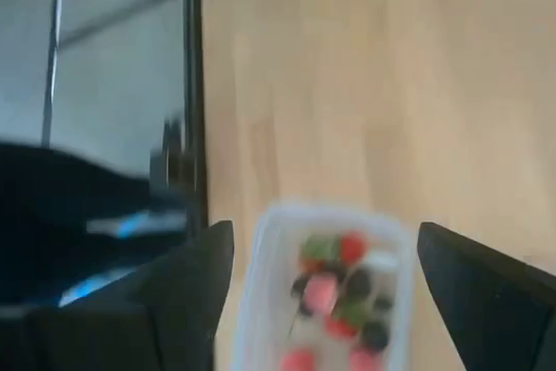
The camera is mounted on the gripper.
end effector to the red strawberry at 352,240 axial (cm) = 18.0
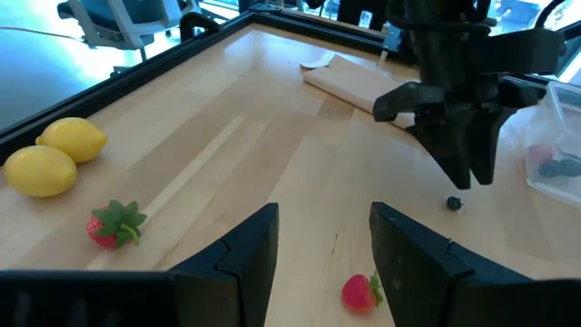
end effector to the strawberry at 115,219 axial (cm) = 9.7
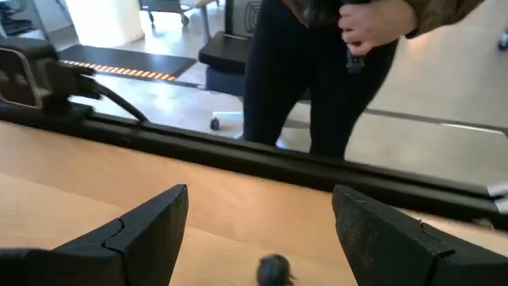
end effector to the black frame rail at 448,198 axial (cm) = 7.9
